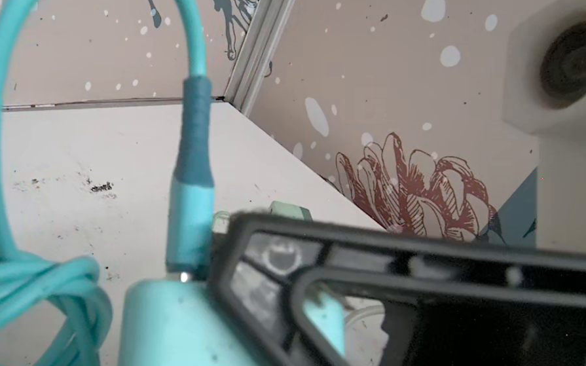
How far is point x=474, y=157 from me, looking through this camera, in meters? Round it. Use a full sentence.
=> In camera coordinates, point x=474, y=157 has a depth of 0.63 meters.
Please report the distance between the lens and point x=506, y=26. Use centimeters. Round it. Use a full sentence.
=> The z-distance from the camera to point x=506, y=26 is 59 centimeters.
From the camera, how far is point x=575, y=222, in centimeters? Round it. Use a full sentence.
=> In camera coordinates, point x=575, y=222 has a depth of 14 centimeters.
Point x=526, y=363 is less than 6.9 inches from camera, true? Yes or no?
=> yes
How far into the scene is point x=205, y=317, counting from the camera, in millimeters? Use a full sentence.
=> From where the picture was taken, point x=205, y=317 is about 69 millimeters away.
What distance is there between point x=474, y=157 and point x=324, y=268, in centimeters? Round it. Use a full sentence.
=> The direct distance between point x=474, y=157 and point x=324, y=268 works out to 60 centimeters.
